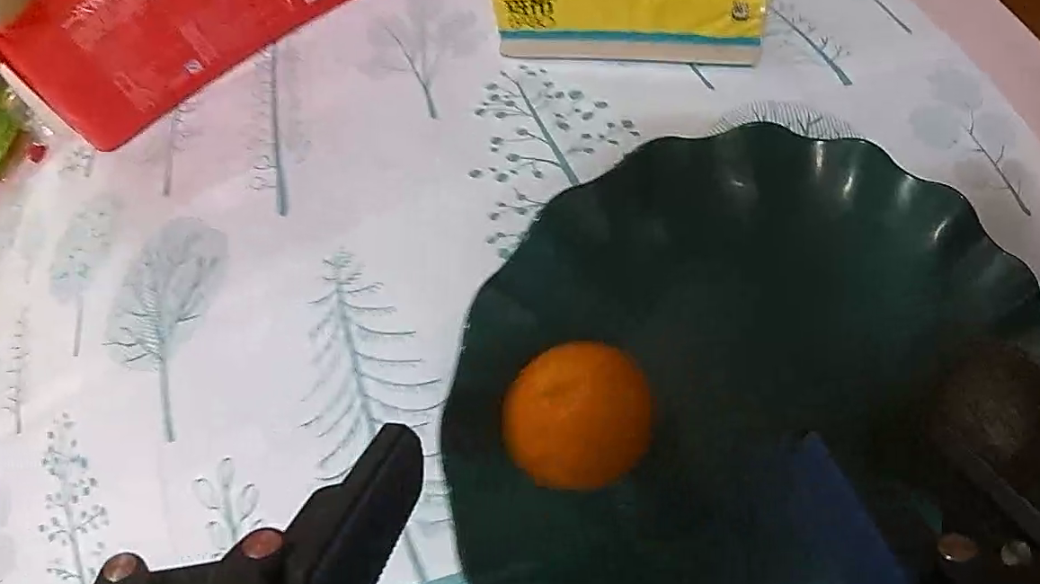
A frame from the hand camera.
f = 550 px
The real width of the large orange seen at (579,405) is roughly 0.05 metres.
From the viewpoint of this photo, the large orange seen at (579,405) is 0.16 metres away.
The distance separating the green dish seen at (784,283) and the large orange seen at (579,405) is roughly 0.10 metres.
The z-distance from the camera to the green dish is 0.20 metres.
